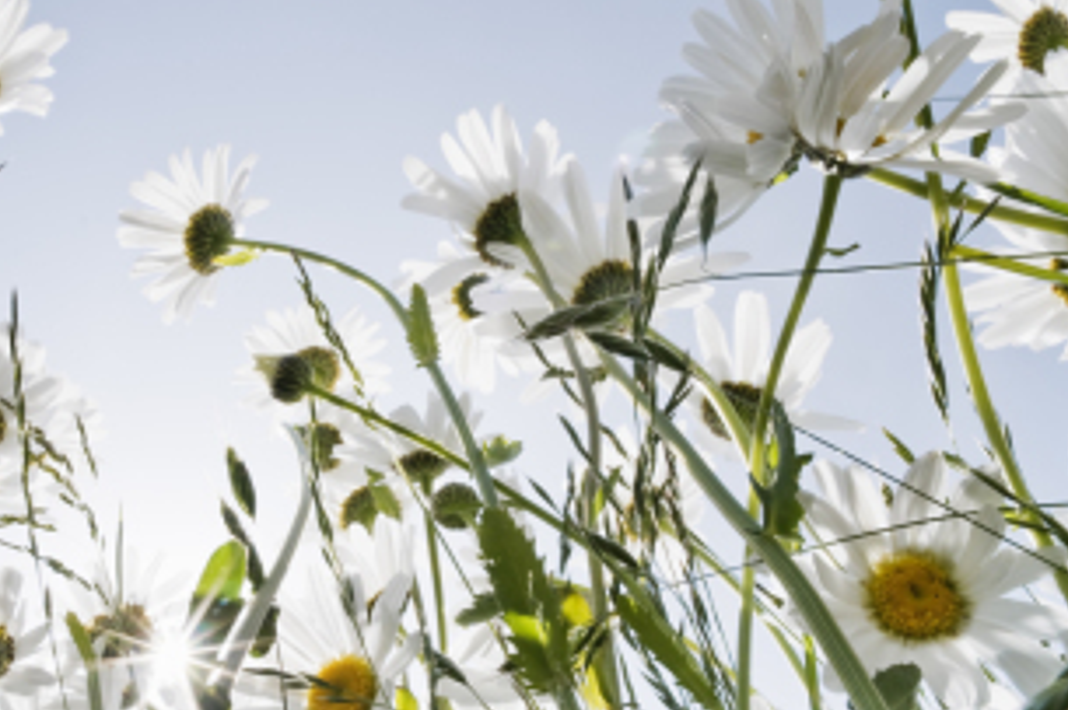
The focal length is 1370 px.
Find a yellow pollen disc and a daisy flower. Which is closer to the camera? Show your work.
Yellow pollen disc: pixel (915, 596), depth ≈ 22.4 cm
Daisy flower: pixel (859, 110), depth ≈ 18.0 cm
Comparison: 18.0 < 22.4
Closer: daisy flower
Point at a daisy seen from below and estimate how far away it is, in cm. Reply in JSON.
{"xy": [730, 82], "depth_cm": 20.9}
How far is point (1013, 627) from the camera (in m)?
0.22
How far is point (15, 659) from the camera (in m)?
0.30
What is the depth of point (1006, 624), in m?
0.22
